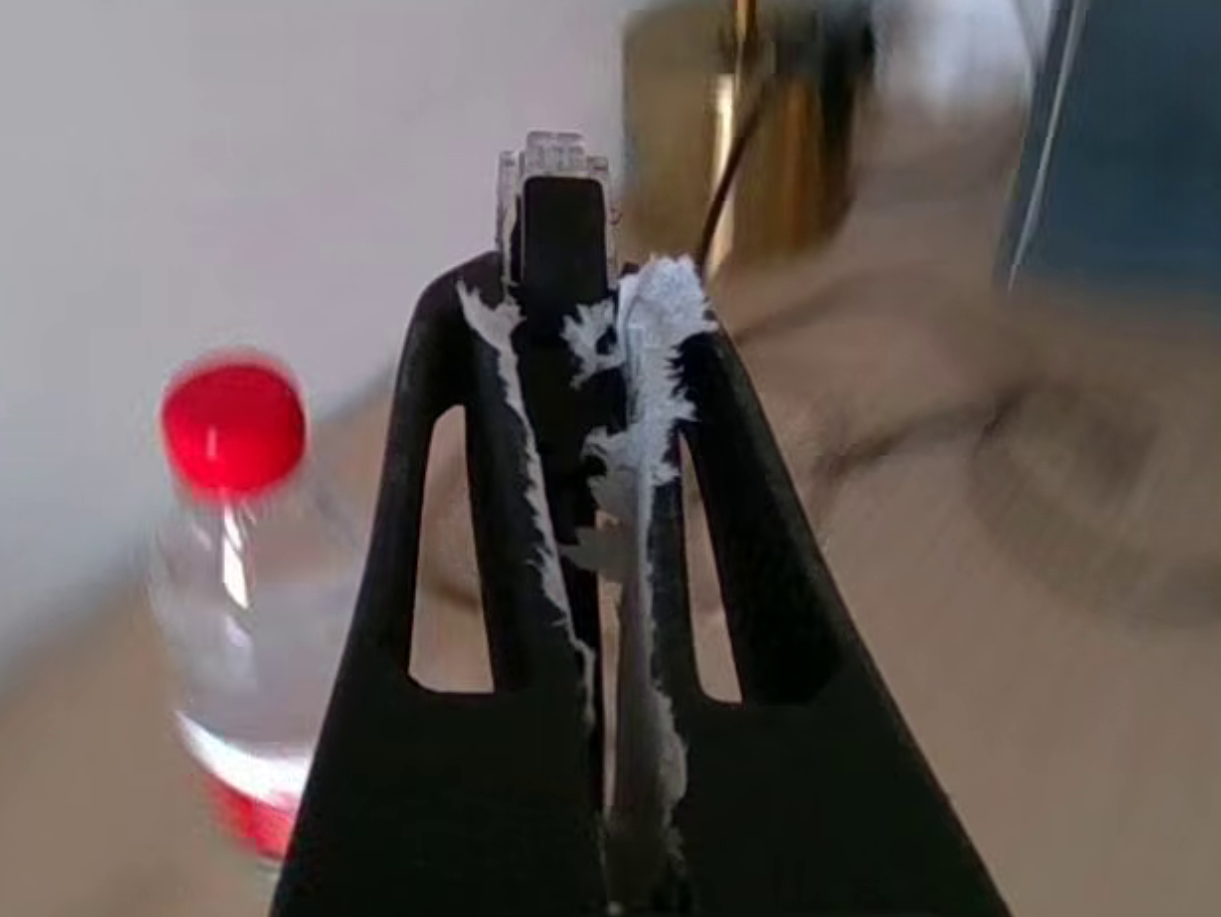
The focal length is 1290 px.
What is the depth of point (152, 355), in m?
0.509
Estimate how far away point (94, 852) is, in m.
0.437
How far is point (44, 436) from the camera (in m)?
0.485
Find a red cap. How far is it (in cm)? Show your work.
Location: (231, 416)
Edge pixels: (165, 445), (300, 406)
Size in the image = √((300 − 165)² + (445 − 406)²) = 141 px
Real size ≈ 3.2 cm
Depth = focal length × real size ÷ size in the image = 1290 × 3.2 ÷ 141 = 29.3 cm
